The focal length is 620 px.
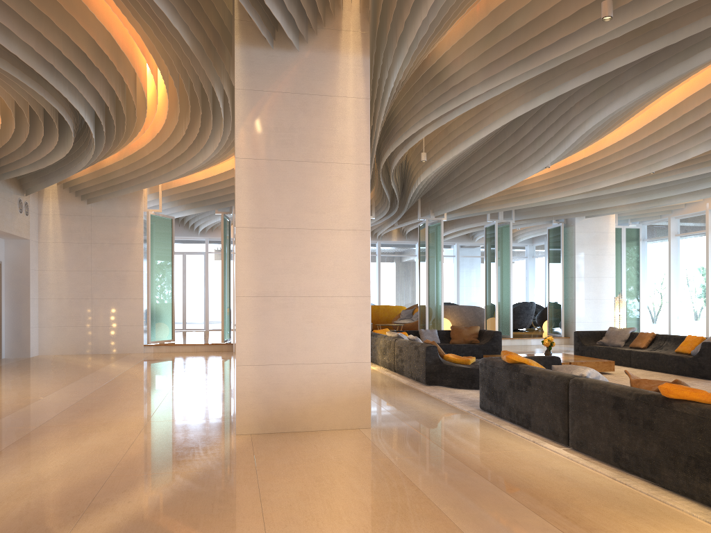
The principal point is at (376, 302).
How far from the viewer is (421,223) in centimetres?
1682

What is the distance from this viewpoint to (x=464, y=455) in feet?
15.7

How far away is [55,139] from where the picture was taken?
9.33 meters

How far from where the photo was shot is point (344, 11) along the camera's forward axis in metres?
5.78

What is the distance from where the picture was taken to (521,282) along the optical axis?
25.0 m

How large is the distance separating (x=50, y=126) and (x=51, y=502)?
309 inches

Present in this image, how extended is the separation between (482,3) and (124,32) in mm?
3850

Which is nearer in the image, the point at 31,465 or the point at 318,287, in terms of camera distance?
the point at 31,465

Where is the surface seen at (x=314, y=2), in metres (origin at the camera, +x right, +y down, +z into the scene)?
(-0.56, -2.73, 5.61)

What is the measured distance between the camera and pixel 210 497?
377cm

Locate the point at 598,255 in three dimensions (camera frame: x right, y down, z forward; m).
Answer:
(6.17, -1.31, 17.16)

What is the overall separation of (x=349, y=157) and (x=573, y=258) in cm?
1265

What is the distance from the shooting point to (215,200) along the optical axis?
1481cm

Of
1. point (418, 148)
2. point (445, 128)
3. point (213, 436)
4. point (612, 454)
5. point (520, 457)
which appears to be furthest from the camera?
point (418, 148)

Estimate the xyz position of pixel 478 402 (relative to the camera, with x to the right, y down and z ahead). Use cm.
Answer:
(119, 118, 721)

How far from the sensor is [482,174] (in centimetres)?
1254

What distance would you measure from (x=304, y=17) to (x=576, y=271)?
43.1 feet

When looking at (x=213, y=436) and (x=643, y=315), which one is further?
(x=643, y=315)

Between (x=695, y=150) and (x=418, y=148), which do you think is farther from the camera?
(x=418, y=148)

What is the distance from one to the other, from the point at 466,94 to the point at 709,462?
16.2ft

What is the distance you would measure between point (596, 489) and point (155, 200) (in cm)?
1466

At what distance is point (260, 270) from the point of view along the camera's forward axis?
5.60 metres

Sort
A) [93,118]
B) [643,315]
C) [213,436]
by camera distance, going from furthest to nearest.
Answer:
[643,315], [93,118], [213,436]
